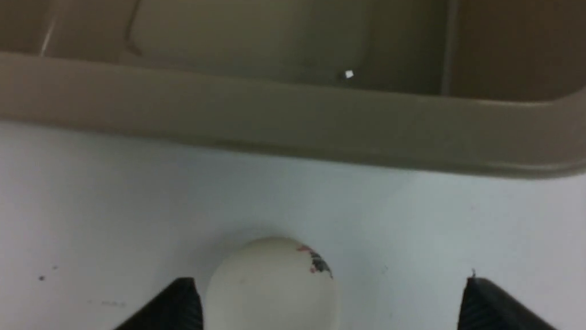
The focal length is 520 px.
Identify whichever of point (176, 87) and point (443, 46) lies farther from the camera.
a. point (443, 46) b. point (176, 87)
a.
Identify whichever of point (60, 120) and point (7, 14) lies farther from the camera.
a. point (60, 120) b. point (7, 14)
b.
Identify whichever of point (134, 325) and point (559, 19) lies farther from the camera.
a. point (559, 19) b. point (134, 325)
a.
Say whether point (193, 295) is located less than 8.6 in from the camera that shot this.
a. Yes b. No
a.
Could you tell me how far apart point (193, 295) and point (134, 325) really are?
0.7 in
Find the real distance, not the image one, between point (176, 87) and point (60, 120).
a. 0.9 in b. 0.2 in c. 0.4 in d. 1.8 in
a.
